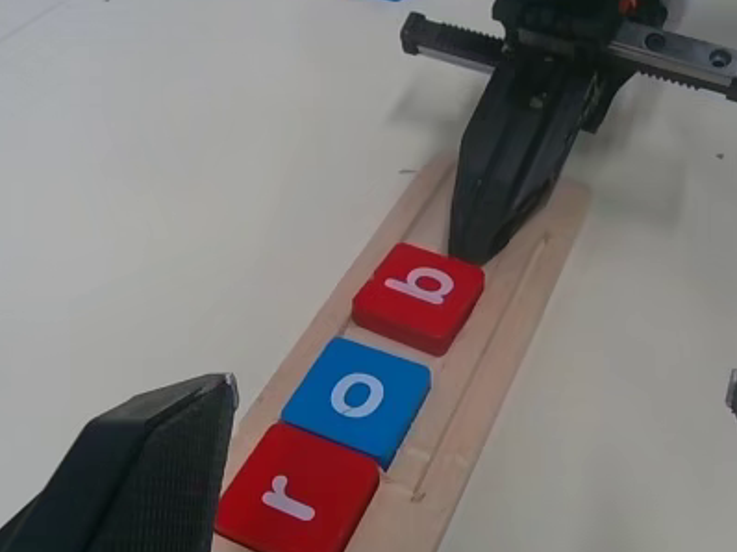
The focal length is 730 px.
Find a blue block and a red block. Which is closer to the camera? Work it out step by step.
Blue block: at (362, 393), depth ≈ 18.9 cm
Red block: at (419, 295), depth ≈ 21.2 cm
Comparison: 18.9 < 21.2
Closer to the camera: blue block
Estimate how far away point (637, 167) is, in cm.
26.8
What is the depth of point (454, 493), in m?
0.18
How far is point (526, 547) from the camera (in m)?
0.17
